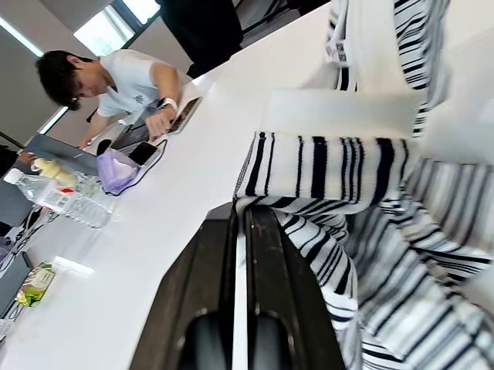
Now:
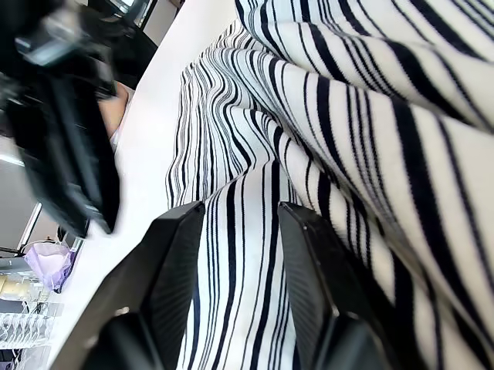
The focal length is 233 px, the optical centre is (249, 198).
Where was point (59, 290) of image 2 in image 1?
[115, 196]
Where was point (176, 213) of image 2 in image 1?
moved
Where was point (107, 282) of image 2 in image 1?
on the gripper
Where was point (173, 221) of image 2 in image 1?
on the gripper
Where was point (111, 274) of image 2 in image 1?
on the gripper
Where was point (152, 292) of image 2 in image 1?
on the gripper
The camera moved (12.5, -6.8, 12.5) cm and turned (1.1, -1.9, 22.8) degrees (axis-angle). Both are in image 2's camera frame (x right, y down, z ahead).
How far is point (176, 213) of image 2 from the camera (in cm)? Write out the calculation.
Match in image 1: it moved, so can't triangulate
Estimated depth ≈ 8.1 cm
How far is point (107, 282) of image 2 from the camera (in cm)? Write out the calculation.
Match in image 1: it moves with the camera, so can't triangulate
Estimated depth ≈ 5.8 cm
